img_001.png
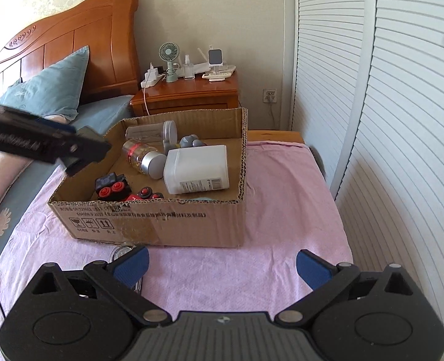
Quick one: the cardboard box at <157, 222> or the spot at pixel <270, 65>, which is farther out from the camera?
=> The spot at pixel <270, 65>, it's more distant.
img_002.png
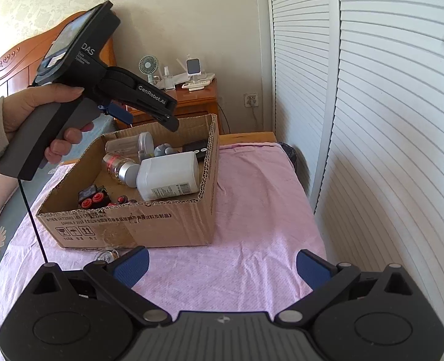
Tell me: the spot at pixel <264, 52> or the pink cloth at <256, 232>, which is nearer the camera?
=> Looks like the pink cloth at <256, 232>.
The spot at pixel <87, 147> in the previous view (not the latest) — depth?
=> 14.4 cm or so.
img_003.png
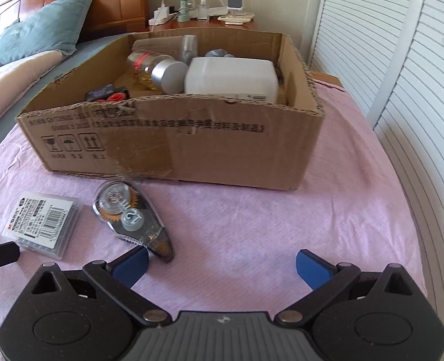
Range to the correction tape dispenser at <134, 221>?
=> That's 15.6 cm.
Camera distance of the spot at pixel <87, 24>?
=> Depth: 80.1 cm.
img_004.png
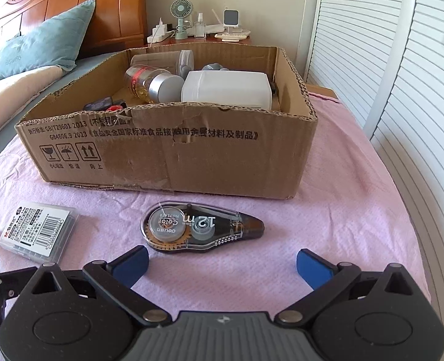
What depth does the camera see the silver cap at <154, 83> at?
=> 23.2 cm from the camera.
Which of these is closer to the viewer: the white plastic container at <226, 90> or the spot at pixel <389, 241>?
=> I'd say the spot at pixel <389, 241>.
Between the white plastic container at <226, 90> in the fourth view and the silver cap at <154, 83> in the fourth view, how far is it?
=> Just about 8.9 cm.
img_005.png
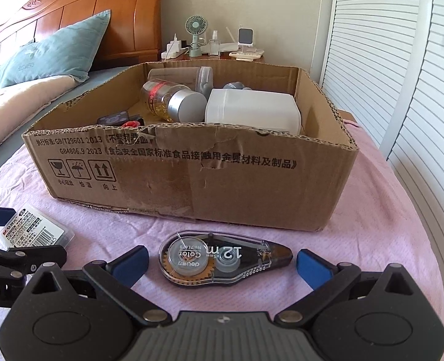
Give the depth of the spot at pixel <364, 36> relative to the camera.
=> The camera is 58.6 cm from the spot at pixel <364, 36>.
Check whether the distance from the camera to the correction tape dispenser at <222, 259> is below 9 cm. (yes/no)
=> no
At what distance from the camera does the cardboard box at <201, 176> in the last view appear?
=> 13.8 cm from the camera.
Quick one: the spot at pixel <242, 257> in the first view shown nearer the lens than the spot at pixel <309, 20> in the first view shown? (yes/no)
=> yes
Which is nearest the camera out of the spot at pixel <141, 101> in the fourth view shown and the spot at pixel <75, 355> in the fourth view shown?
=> The spot at pixel <75, 355> in the fourth view shown sits closer.
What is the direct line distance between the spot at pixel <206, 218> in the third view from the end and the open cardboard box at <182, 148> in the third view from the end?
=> roughly 5.4 cm
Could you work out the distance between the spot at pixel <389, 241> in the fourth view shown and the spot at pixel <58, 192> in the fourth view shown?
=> roughly 31.1 cm
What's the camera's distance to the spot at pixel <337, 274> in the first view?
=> Around 7.5 cm.
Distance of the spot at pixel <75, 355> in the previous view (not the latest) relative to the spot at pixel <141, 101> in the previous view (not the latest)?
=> Estimated: 29.2 cm.
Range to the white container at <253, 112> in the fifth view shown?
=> It's roughly 19.1 cm from the lens.
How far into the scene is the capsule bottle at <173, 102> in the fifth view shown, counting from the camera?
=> Approximately 22.8 cm.
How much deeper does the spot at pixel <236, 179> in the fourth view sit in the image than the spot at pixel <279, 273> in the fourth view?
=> 2.5 cm behind.
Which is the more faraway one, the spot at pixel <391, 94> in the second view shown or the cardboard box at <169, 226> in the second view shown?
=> I think the spot at pixel <391, 94> in the second view shown.
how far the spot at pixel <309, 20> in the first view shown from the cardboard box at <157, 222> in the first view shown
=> About 106.0 cm, straight-line.
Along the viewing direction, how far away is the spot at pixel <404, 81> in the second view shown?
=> Roughly 24.7 cm from the viewpoint.
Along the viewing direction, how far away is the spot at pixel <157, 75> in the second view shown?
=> Maybe 111.1 cm.
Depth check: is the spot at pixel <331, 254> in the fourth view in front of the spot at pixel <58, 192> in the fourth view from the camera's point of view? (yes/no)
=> yes
